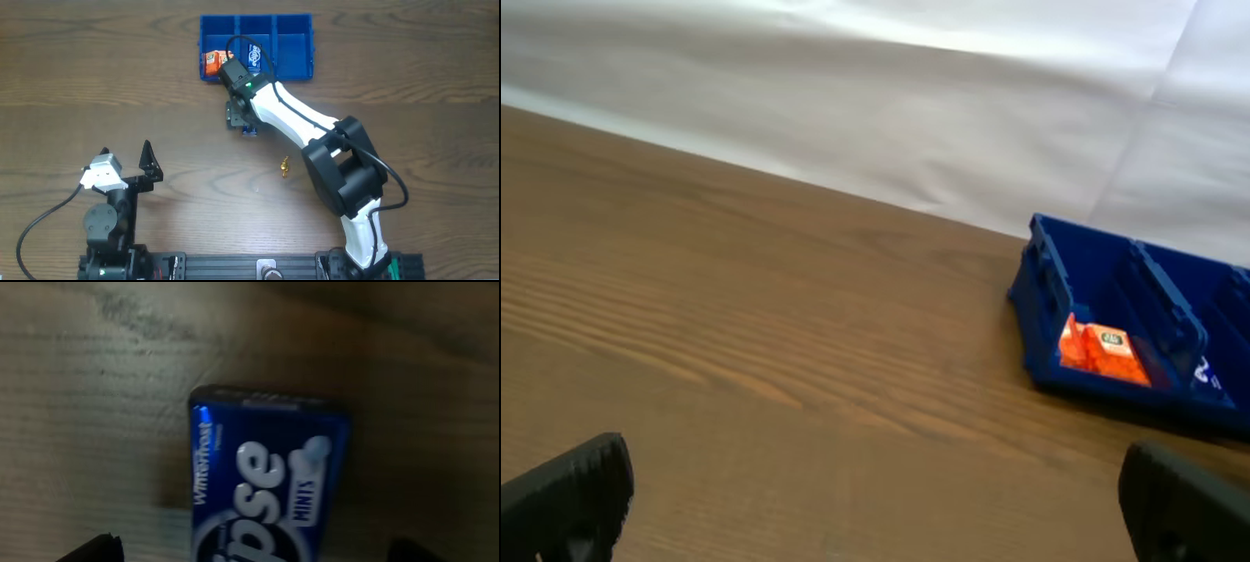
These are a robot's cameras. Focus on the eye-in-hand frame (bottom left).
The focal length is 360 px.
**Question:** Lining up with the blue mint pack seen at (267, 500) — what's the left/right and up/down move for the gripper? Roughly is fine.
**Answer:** right 0 cm, up 2 cm

